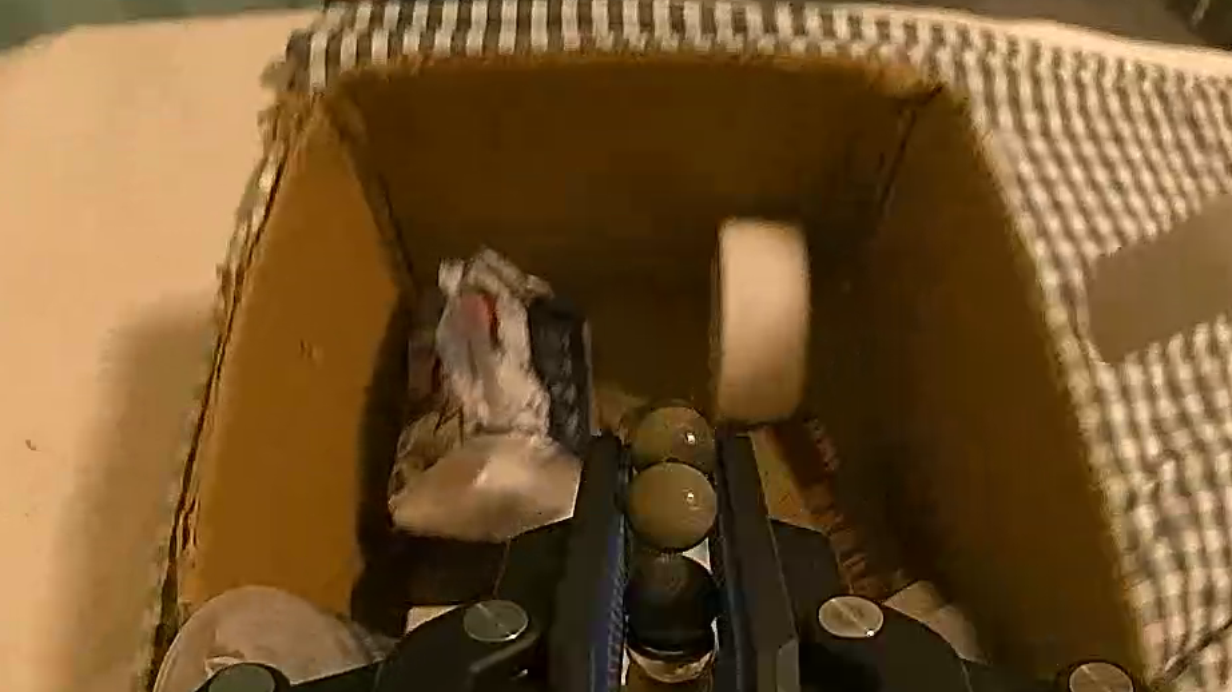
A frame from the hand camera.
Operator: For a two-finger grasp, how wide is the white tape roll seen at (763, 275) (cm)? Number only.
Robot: 3.5
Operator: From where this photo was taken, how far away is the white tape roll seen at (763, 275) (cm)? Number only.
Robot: 29.4
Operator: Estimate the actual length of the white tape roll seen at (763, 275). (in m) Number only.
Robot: 0.075
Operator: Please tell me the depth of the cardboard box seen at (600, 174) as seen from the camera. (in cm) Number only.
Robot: 30.1
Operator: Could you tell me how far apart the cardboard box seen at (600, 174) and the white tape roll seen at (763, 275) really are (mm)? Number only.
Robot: 70
